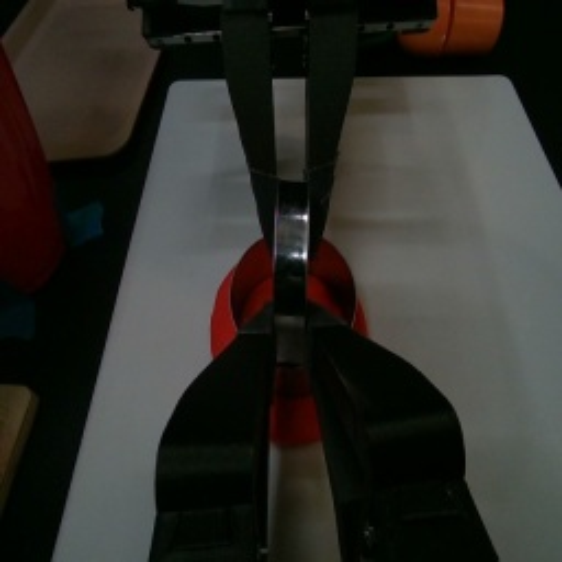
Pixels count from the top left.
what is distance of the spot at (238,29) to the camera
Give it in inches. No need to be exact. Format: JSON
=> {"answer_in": 6}
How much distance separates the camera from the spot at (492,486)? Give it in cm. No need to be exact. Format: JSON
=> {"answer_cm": 14}
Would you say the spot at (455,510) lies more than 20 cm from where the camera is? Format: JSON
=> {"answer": false}
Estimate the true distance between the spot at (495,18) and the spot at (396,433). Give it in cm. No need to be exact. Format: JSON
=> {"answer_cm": 26}
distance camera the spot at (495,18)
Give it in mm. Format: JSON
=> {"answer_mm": 234}
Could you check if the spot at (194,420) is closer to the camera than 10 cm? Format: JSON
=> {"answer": true}
